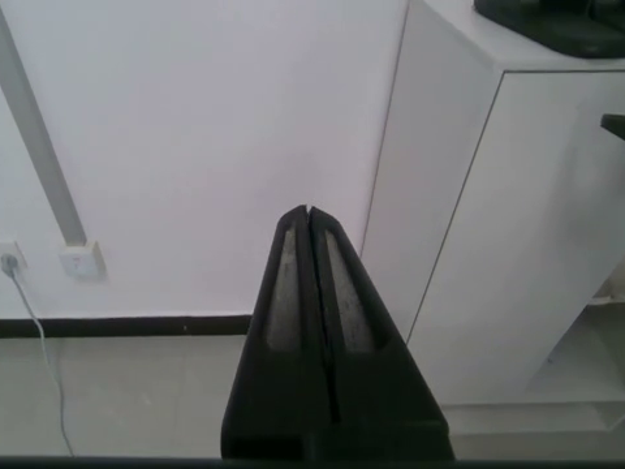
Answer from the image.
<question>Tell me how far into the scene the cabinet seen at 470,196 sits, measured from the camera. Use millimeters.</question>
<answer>383</answer>
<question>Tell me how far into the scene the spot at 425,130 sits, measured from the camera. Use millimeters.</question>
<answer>447</answer>
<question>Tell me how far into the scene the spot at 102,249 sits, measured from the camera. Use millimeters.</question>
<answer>650</answer>
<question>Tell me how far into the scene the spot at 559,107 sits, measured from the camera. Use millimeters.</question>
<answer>339</answer>
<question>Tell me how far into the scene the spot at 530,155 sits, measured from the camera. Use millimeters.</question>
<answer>365</answer>
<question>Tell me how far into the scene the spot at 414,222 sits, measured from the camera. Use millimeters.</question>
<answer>484</answer>
